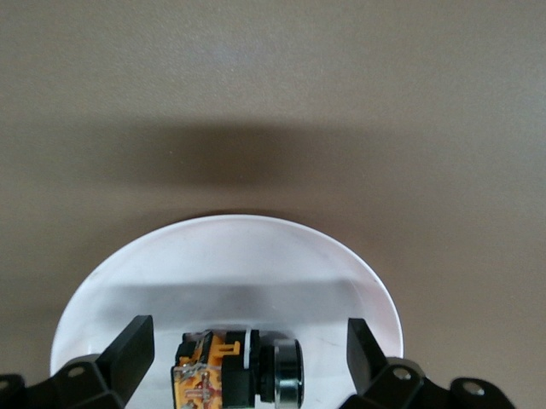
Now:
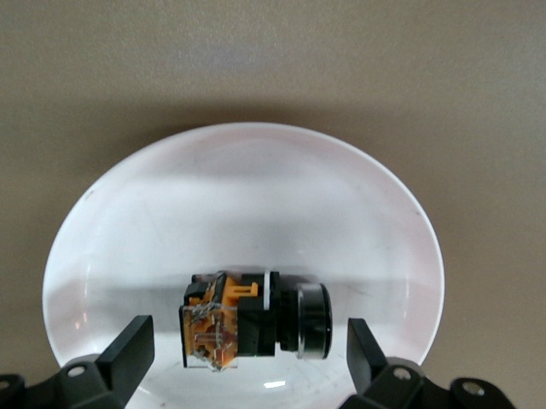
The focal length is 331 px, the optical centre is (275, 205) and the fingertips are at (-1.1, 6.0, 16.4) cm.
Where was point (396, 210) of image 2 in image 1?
[358, 275]
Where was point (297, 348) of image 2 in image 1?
[274, 400]
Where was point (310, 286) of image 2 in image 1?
[285, 342]
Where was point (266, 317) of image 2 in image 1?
[247, 372]
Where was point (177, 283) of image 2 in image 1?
[169, 341]
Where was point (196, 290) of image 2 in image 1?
[186, 350]
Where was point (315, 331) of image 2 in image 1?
[289, 385]
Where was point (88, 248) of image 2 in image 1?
[91, 315]
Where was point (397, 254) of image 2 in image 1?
[362, 310]
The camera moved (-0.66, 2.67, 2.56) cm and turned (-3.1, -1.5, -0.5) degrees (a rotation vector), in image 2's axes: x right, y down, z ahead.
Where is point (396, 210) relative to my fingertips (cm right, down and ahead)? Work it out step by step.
Match in image 1: (358, 275)
Lens distortion: small
Corrected for the turn = (358, 275) rotated by (3.1, 1.5, 0.5) degrees = (366, 258)
Parallax in y = 258 − 210 = 48 px
Pixels from centre = 258 − 205 = 53 px
Depth = (focal length × move down − pixels from centre × move ahead) ÷ parallax = (331 × 2.67 − 53 × 2.56) ÷ 48 = (883.77 − 135.68) ÷ 48 = 748.09 ÷ 48 = 15.6 cm
Right of the camera = (x − centre x) × depth ÷ focal length = (396 − 275) × 15.6 ÷ 331 = 5.7 cm
Down from the camera = (y − centre y) × depth ÷ focal length = (210 − 205) × 15.6 ÷ 331 = 0.2 cm
Offset = (right, down, depth) − fingertips = (5.7, 0.2, 15.6) − (-1.1, 6.0, 16.4) = (6.8, -5.8, -0.8) cm
Would closing now pinch that exact spot? no
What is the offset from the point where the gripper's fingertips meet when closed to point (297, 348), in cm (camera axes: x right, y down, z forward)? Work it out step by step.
Match in image 1: (274, 400)
Lens distortion: small
Corrected for the turn = (274, 400) rotated by (3.1, 1.5, 0.5) degrees = (281, 377)
Parallax in y = 377 − 348 = 29 px
Pixels from centre = 377 − 205 = 172 px
Depth = (focal length × move down − pixels from centre × move ahead) ÷ parallax = (331 × 2.67 − 172 × 2.56) ÷ 29 = (883.77 − 440.32) ÷ 29 = 443.45 ÷ 29 = 15.3 cm
Right of the camera = (x − centre x) × depth ÷ focal length = (297 − 275) × 15.3 ÷ 331 = 1.0 cm
Down from the camera = (y − centre y) × depth ÷ focal length = (348 − 205) × 15.3 ÷ 331 = 6.6 cm
Offset = (right, down, depth) − fingertips = (1.0, 6.6, 15.3) − (-1.1, 6.0, 16.4) = (2.1, 0.6, -1.1) cm
Would closing now pinch that exact spot? maybe
